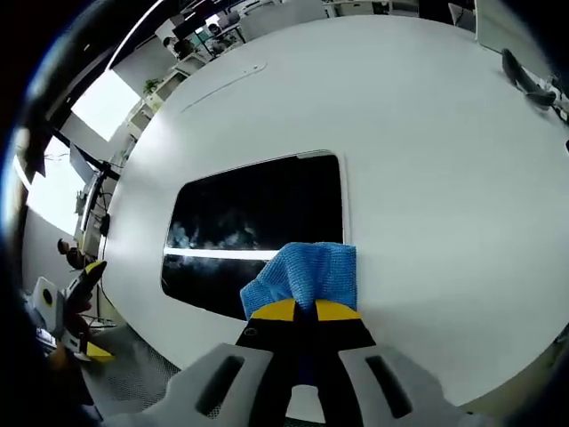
How far do you reckon the spot at pixel (452, 249) is from the spot at pixel (367, 296)?
A. 17.3 centimeters
B. 8.2 centimeters
B.
How far is it from the spot at pixel (339, 83) over to the spot at pixel (324, 64)?
A. 18.7 centimeters
B. 9.4 centimeters
C. 73.1 centimeters
D. 37.0 centimeters
B.
what depth is the spot at pixel (244, 113) at
A. 12.2 centimeters
B. 57.3 centimeters
C. 26.4 centimeters
C.
